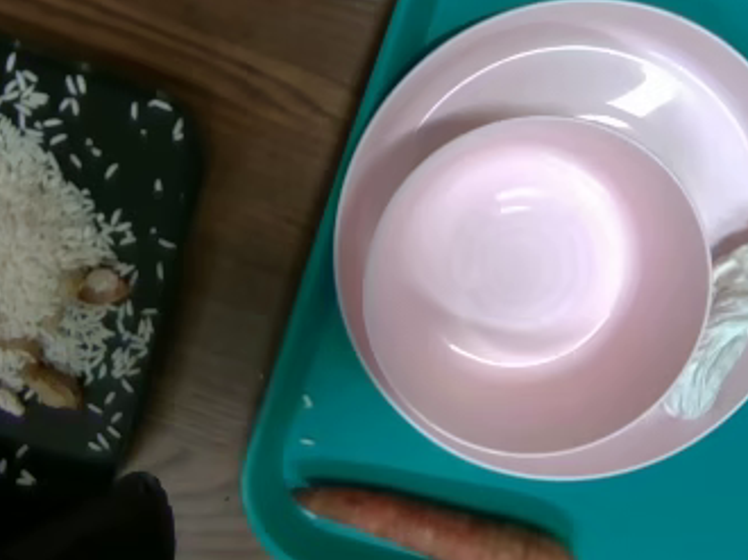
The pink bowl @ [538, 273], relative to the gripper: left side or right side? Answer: Easy: right.
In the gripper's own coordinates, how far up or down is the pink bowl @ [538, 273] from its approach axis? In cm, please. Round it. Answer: Move the gripper 6 cm down.
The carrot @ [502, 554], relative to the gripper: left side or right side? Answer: Easy: right.
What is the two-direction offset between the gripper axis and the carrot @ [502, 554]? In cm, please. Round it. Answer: It's 2 cm right and 17 cm down in the gripper's frame.
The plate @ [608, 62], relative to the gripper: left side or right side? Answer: Easy: right.
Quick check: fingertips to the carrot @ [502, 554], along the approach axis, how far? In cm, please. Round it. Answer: 15 cm forward.
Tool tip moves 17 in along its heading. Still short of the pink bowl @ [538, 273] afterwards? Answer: No.
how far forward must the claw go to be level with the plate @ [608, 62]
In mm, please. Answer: Approx. 208 mm.
